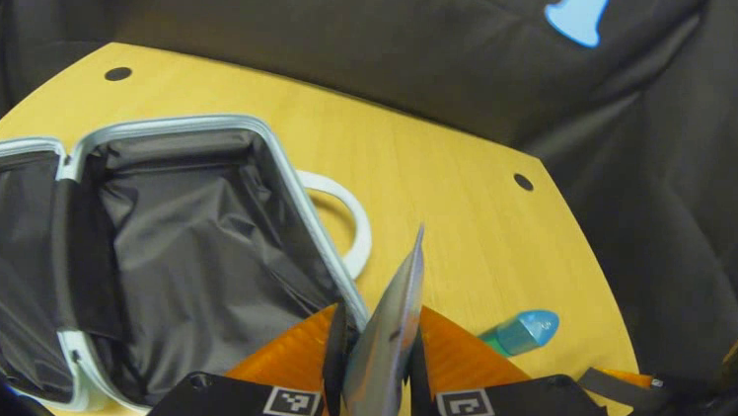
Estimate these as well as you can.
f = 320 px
nearer the camera? the wooden table @ <441, 172> or the spot at <557, 353>
Answer in a sentence. Answer: Comparing the wooden table @ <441, 172> with the spot at <557, 353>, the nearer to the camera is the spot at <557, 353>.
Taking depth into account, what's the distance between the wooden table @ <441, 172> and the spot at <142, 114>? Answer in a sentence. Answer: The Euclidean distance from the wooden table @ <441, 172> to the spot at <142, 114> measures 51.3 cm.
Please report the distance between the lens and the spot at <510, 57>. Answer in a sentence. Answer: The scene depth at the spot at <510, 57> is 52.1 cm.
